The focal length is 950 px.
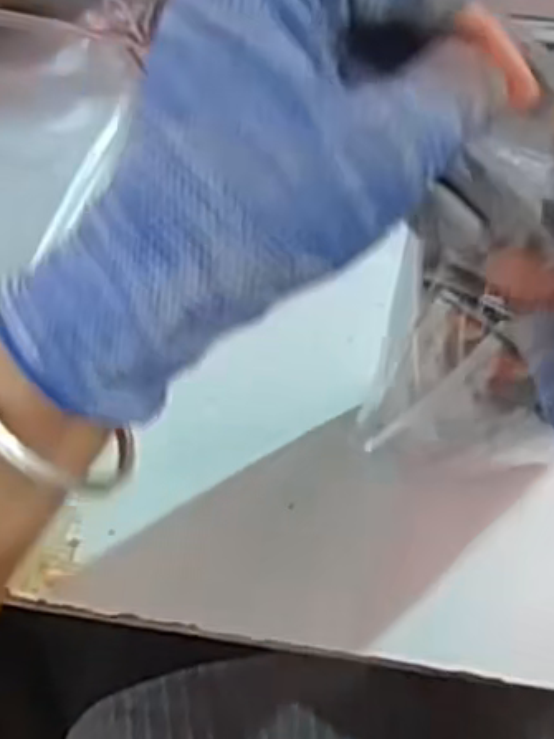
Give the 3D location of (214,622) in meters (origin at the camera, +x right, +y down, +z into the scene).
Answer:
(-0.031, 0.134, 0.530)

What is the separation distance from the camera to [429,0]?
201 millimetres

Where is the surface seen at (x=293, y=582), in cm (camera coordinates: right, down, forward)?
(1.1, 11.6, 53.5)

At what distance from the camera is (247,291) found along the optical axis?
0.20 meters

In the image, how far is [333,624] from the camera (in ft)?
1.73

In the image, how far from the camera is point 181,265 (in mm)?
195

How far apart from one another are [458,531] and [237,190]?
0.38m

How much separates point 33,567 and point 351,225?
1.314ft

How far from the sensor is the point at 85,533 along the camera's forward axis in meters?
0.55

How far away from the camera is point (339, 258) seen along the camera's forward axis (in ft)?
0.65

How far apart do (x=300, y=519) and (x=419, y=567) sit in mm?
71

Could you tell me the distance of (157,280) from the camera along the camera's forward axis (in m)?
0.20

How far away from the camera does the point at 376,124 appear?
188 millimetres

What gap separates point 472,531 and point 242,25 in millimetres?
388

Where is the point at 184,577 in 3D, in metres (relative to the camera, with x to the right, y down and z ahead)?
(-0.048, 0.111, 0.536)

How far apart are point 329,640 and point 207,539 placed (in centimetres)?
8.6

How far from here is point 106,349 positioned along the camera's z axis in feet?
0.66
